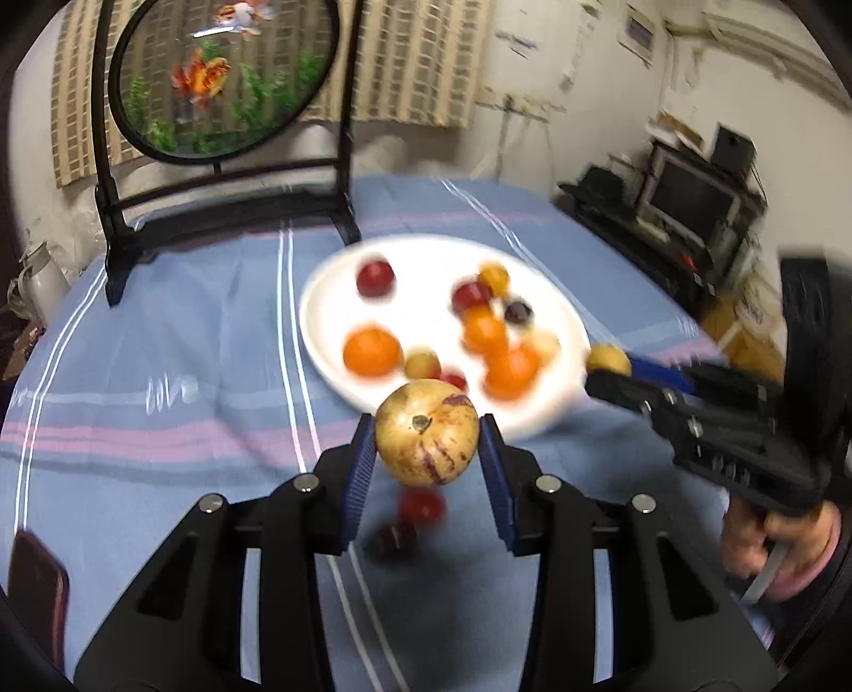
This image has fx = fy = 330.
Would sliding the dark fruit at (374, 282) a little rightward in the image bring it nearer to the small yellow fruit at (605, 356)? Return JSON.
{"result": "yes"}
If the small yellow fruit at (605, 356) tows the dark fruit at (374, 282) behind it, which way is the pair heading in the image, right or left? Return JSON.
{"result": "right"}
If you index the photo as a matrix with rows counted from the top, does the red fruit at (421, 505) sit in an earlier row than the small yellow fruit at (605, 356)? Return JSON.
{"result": "no"}
